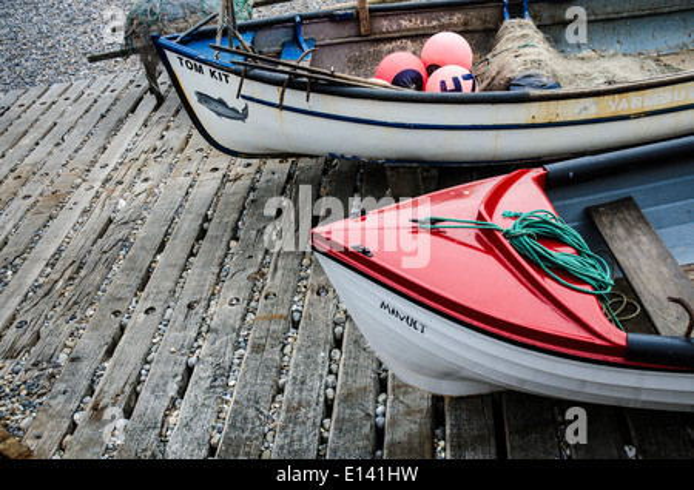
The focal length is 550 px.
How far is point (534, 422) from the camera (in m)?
2.713
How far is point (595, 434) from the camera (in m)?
2.635
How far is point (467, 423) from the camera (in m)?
2.750
